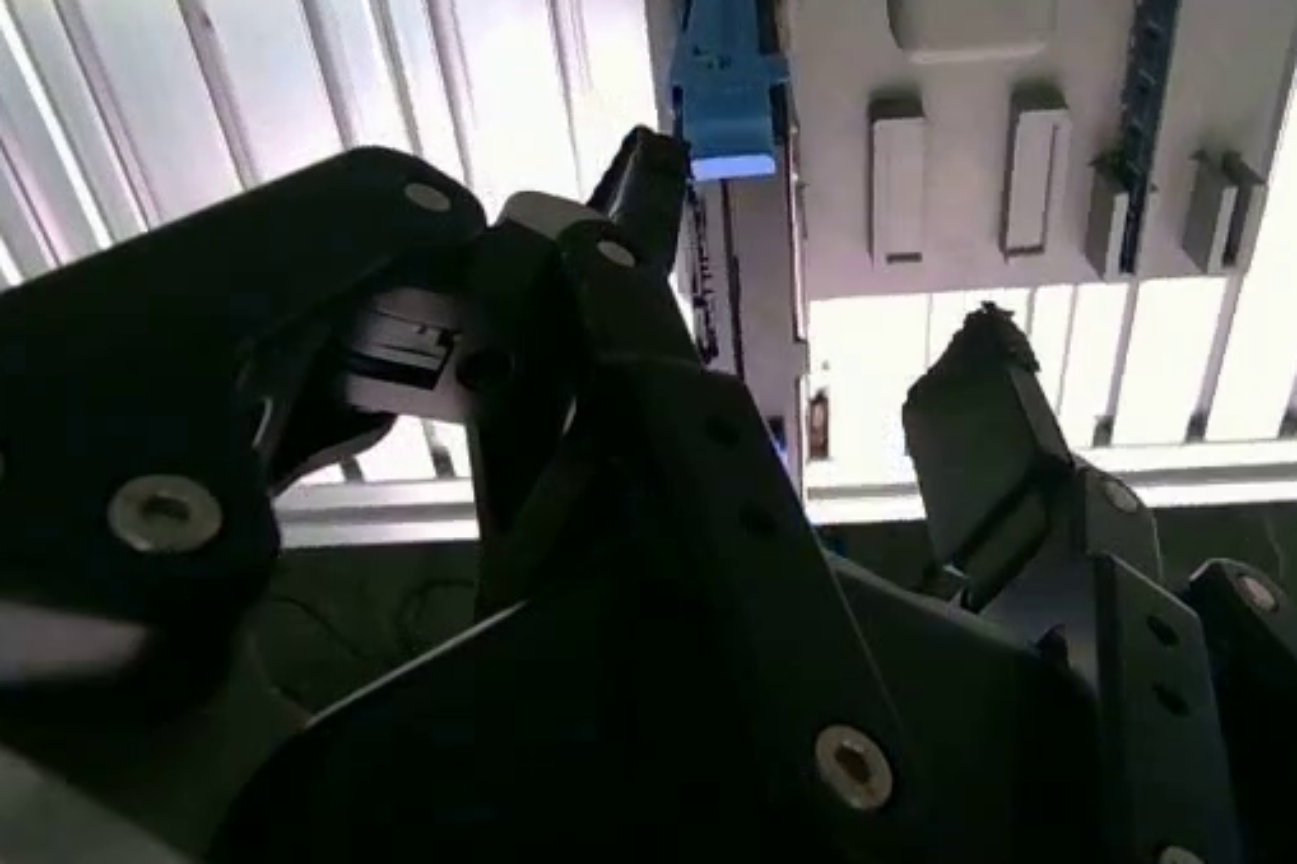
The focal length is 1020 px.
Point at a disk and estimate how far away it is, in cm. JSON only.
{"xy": [730, 105], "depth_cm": 18.5}
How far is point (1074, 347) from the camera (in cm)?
40.3
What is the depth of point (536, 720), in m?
0.066
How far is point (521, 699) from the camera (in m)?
0.067
